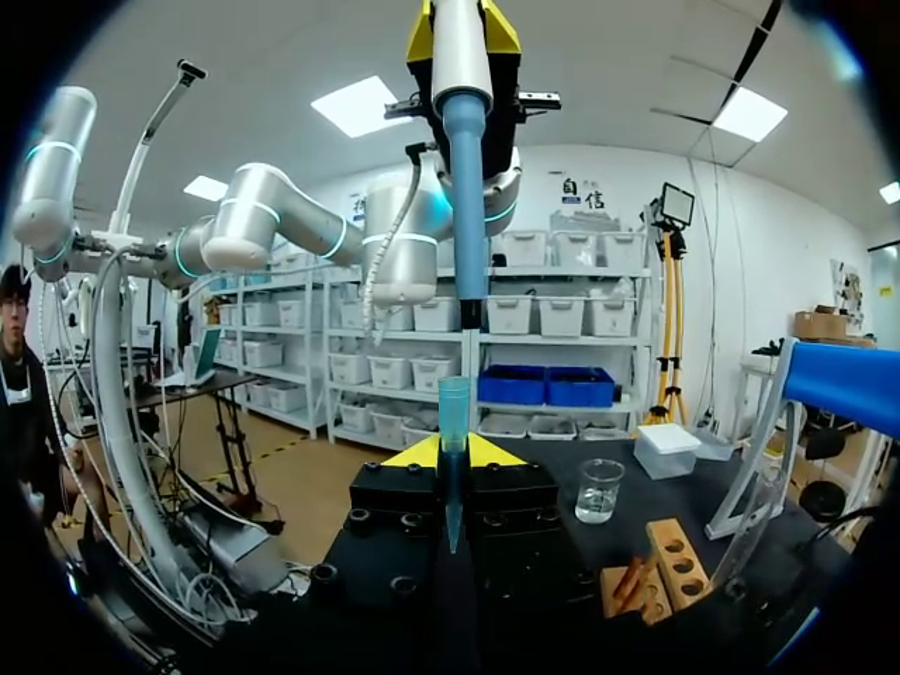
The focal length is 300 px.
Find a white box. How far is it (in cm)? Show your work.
Pixel: (560, 312)
Edges: (561, 297), (561, 335)
Apparent span = 335 - 297 = 38 px
Physical span ≈ 22.2 cm
Distance = focal length · physical span / apparent span = 300 · 22.2 / 38 = 175.3 cm
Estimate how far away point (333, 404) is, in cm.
234.9
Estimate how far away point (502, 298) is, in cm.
173.9
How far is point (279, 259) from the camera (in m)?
2.399
